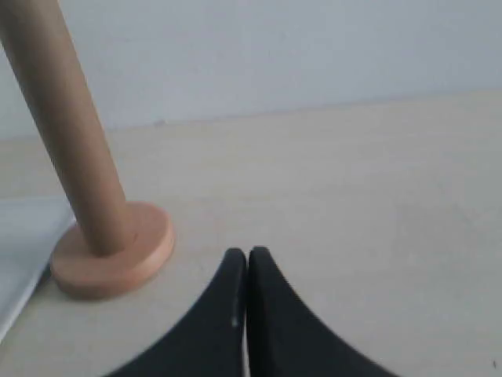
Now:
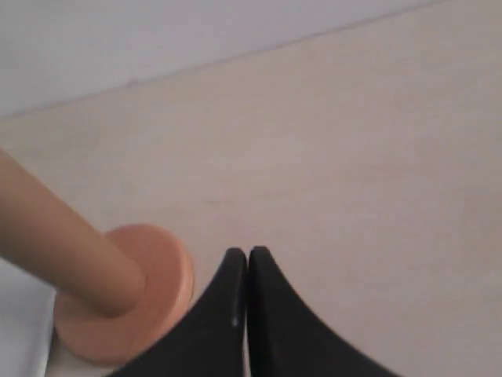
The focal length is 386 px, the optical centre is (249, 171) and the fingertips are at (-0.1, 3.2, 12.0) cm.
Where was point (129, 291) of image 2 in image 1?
[121, 237]
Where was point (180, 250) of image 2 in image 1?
[168, 221]
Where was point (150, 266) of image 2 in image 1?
[141, 228]
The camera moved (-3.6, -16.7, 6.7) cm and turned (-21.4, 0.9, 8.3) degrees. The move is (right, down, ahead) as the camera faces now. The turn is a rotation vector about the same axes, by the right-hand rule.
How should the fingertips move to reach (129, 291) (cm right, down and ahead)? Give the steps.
In image 1: (121, 237)
Lens distortion: small
Without the rotation = (121, 237) rotated by (21.4, -0.9, -8.3) degrees = (115, 110)
Shift in y = 110 − 291 = -181 px
Pixels from centre = 110 − 171 = -61 px
Depth = (focal length × move down − pixels from centre × move ahead) ÷ shift = (386 × (-16.7) − (-61) × 6.7) ÷ (-181) = (-6446.2 − (-408.7)) ÷ (-181) = -6037.5 ÷ (-181) = 33.4 cm
Right of the camera = (x − centre x) × depth ÷ focal length = (129 − 249) × 33.4 ÷ 386 = -10.4 cm
Down from the camera = (y − centre y) × depth ÷ focal length = (291 − 171) × 33.4 ÷ 386 = 10.4 cm
From the fingertips = (right, down, depth) − fingertips = (-10.4, 10.4, 33.4) − (-0.1, 3.2, 12.0) = (-10.3, 7.2, 21.4) cm
Would closing now pinch that exact spot? no
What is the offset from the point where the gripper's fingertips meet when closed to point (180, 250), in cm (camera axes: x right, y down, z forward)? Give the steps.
In image 1: (168, 221)
Lens distortion: small
Without the rotation = (168, 221) rotated by (21.4, -0.9, -8.3) degrees = (158, 87)
Shift in y = 87 − 250 = -163 px
Pixels from centre = 87 − 171 = -84 px
Depth = (focal length × move down − pixels from centre × move ahead) ÷ shift = (386 × (-16.7) − (-84) × 6.7) ÷ (-163) = (-6446.2 − (-562.8)) ÷ (-163) = -5883.4 ÷ (-163) = 36.1 cm
Right of the camera = (x − centre x) × depth ÷ focal length = (180 − 249) × 36.1 ÷ 386 = -6.5 cm
Down from the camera = (y − centre y) × depth ÷ focal length = (250 − 171) × 36.1 ÷ 386 = 7.4 cm
From the fingertips = (right, down, depth) − fingertips = (-6.5, 7.4, 36.1) − (-0.1, 3.2, 12.0) = (-6.4, 4.2, 24.1) cm
Would closing now pinch that exact spot? no
